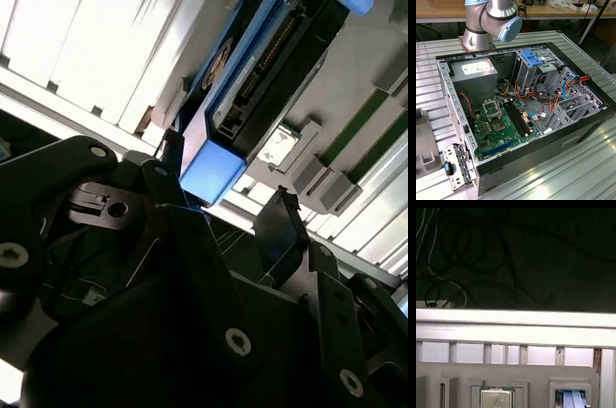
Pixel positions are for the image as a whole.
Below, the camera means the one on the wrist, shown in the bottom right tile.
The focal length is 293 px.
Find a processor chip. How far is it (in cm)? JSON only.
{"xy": [496, 404], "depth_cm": 29.9}
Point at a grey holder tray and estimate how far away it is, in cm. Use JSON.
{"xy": [535, 384], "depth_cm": 30.7}
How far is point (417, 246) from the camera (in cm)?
120.2
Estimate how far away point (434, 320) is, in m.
0.324
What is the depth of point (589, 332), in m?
0.312
